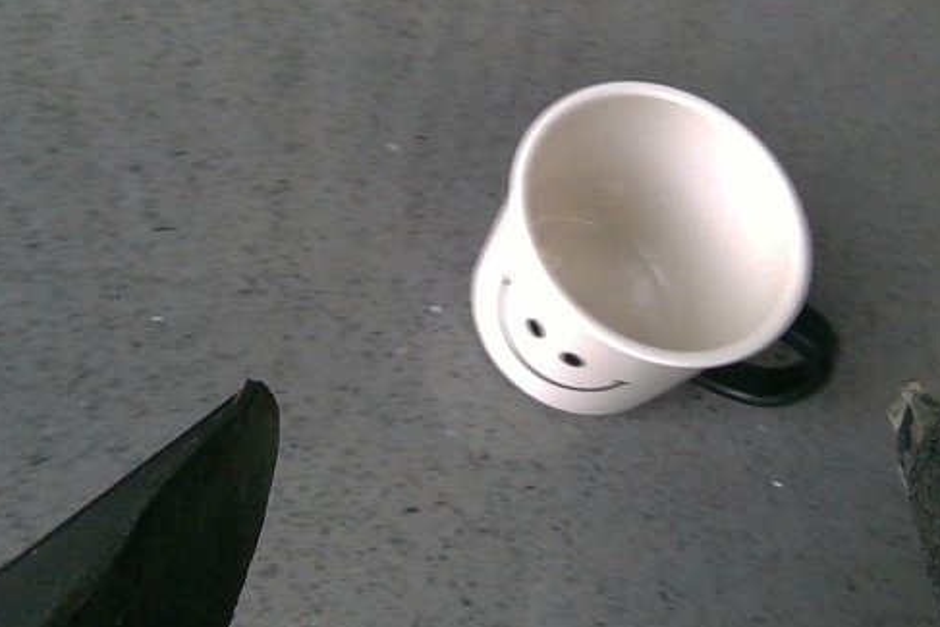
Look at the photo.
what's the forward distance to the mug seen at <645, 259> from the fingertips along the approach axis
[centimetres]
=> The mug seen at <645, 259>: 19.6 centimetres.
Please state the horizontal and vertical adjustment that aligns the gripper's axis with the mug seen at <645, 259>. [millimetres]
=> Move 46 millimetres right and 93 millimetres down.
